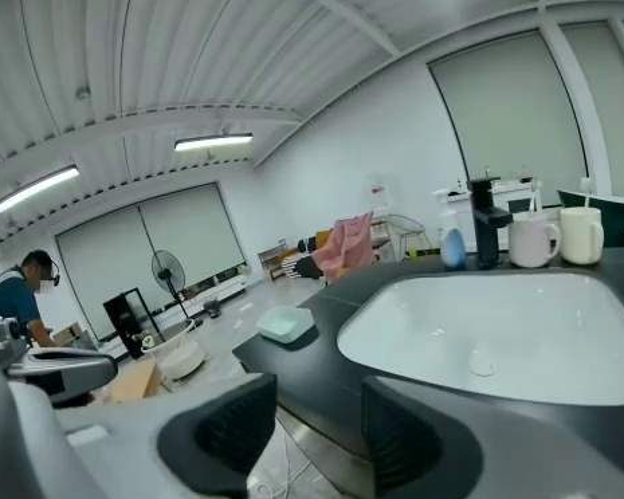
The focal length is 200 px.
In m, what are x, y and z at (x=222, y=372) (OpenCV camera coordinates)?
(-0.845, 1.105, 1.569)

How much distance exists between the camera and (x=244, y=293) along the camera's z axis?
4149 millimetres

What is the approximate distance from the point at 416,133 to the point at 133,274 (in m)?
5.113

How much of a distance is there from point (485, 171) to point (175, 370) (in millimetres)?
4140

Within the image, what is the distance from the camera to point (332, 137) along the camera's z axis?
3240mm

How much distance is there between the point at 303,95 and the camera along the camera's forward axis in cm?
290.2

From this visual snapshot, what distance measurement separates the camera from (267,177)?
461.1cm

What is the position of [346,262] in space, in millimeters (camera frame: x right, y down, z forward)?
(360, 128, 2061)

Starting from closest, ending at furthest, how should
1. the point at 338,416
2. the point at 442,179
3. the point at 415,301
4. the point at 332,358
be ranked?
the point at 338,416 → the point at 332,358 → the point at 415,301 → the point at 442,179

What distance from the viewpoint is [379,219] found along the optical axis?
2780 millimetres

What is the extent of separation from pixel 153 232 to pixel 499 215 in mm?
4621

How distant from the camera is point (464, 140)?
2055mm

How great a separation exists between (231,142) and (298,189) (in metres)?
1.583

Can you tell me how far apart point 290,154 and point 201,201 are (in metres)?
2.085

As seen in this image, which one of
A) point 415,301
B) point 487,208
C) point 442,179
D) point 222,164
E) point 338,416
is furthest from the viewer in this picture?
point 222,164

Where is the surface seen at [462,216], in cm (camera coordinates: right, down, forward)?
(161.1, -40.0, 188.9)

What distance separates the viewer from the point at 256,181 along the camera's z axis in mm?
4835

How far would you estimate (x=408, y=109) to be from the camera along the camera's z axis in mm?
2338

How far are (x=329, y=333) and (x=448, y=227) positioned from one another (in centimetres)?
32.9

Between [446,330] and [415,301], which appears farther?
[415,301]

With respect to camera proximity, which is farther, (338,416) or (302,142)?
(302,142)

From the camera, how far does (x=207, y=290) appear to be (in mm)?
3877

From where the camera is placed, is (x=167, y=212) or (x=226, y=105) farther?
(x=167, y=212)
